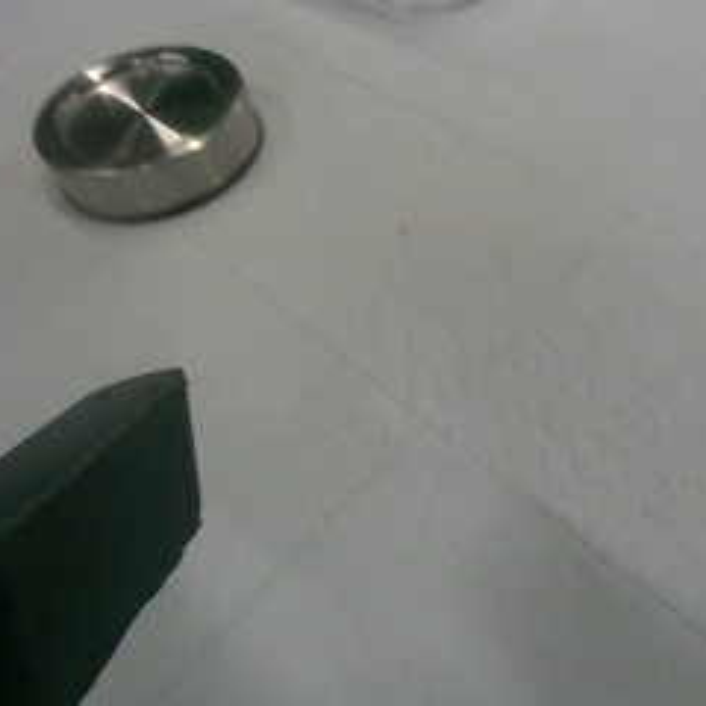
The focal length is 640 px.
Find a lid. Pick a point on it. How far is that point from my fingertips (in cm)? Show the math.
Where the fingertips would meet: at (502, 389), depth ~ 11.2 cm
Lid: at (148, 130), depth ~ 21.2 cm
Forward = object depth - fingertip depth = 21.2 - 11.2 = 10.0 cm
Right of the fingertips ~ -11.0 cm
Down from the fingertips ~ -8.0 cm
Straight-line distance = sqrt(forward**2 + right**2 + down**2) = sqrt(10.0**2 + (-11.0)**2 + (-8.0)**2) = 16.9 cm
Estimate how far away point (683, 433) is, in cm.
16.0
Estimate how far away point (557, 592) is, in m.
0.142
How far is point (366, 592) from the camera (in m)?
0.144
